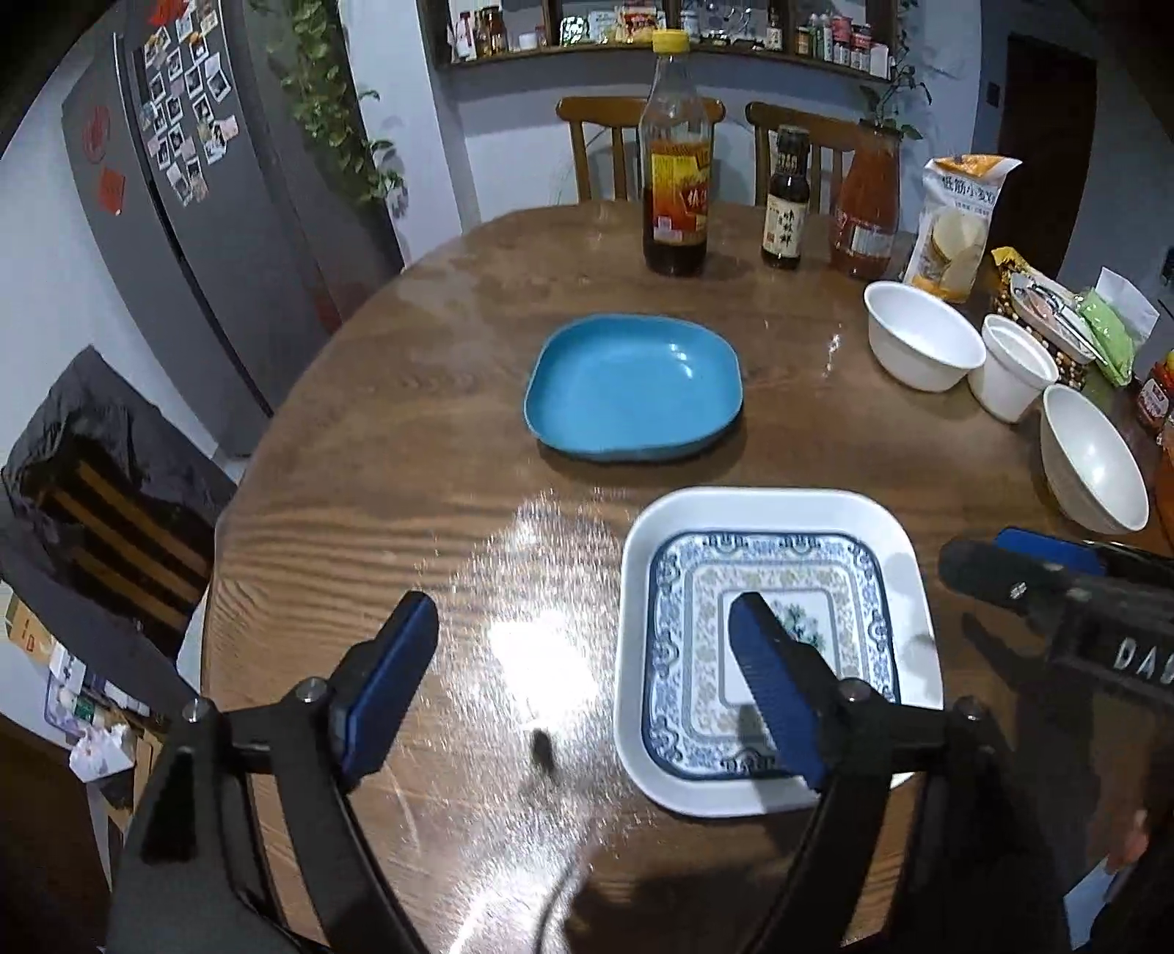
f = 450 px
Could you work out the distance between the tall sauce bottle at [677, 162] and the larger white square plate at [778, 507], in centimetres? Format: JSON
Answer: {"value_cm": 29.7}
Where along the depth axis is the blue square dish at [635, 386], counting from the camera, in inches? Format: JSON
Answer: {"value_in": 11.7}
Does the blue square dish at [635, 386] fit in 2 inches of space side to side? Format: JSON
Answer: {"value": false}
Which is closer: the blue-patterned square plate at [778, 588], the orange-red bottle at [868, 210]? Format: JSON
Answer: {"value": "blue-patterned square plate"}
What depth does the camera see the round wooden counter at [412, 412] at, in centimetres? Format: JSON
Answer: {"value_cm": 30.8}
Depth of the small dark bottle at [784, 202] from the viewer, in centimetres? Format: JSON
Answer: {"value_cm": 35.1}
